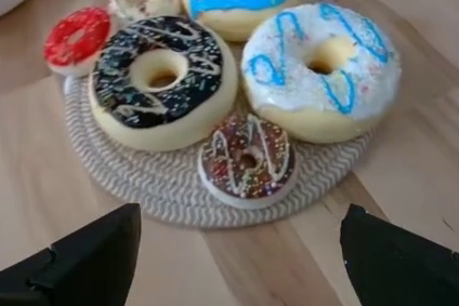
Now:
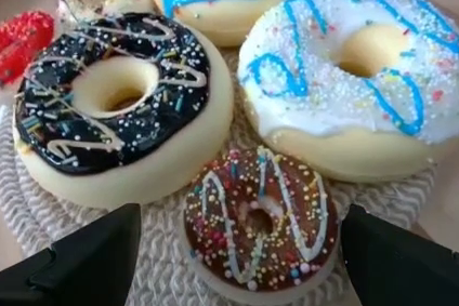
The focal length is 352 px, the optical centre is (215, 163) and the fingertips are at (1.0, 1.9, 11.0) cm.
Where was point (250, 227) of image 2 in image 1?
[242, 164]
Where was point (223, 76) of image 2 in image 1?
[231, 67]
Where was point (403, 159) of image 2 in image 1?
[339, 129]
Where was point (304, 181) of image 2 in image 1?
[276, 136]
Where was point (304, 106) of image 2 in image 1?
[281, 92]
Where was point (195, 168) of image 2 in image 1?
[209, 127]
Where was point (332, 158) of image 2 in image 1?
[297, 126]
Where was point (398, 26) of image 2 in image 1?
[351, 39]
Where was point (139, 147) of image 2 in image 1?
[176, 112]
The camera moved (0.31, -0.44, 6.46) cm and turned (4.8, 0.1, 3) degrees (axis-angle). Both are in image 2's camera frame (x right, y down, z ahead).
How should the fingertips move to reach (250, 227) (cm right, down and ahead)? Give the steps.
Match in image 1: (242, 164)
Lens distortion: small
Corrected for the turn = (242, 164) rotated by (-4.8, -0.1, -3) degrees = (242, 192)
Shift in y = 192 - 227 = -35 px
Pixels from centre = 192 - 163 = 29 px
Depth = (focal length × move down - pixels from centre × move ahead) / shift = (352 × (-0.44) - 29 × 6.46) / (-35) = (-154.88 - 187.34) / (-35) = -342.22 / (-35) = 9.8 cm
Right of the camera = (x - centre x) × depth / focal length = (250 - 215) × 9.8 / 352 = 1.0 cm
Down from the camera = (y - centre y) × depth / focal length = (227 - 163) × 9.8 / 352 = 1.8 cm
From the fingertips = (right, down, depth) - fingertips = (1.0, 1.8, 9.8) - (1.0, 1.9, 11.0) = (0.0, -0.1, -1.2) cm
Between the fingers? yes
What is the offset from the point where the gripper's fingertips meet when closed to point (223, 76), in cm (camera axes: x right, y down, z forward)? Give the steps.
Match in image 1: (231, 67)
Lens distortion: small
Corrected for the turn = (231, 67) rotated by (-4.8, -0.1, -3) degrees = (226, 97)
Shift in y = 97 - 76 = 21 px
Pixels from centre = 97 - 163 = -66 px
Depth = (focal length × move down - pixels from centre × move ahead) / shift = (352 × (-0.44) - (-66) × 6.46) / 21 = (-154.88 - (-426.36)) / 21 = 271.48 / 21 = 12.9 cm
Right of the camera = (x - centre x) × depth / focal length = (223 - 215) × 12.9 / 352 = 0.3 cm
Down from the camera = (y - centre y) × depth / focal length = (76 - 163) × 12.9 / 352 = -3.2 cm
From the fingertips = (right, down, depth) - fingertips = (0.3, -3.2, 12.9) - (1.0, 1.9, 11.0) = (-0.7, -5.1, 1.9) cm
Between the fingers? no
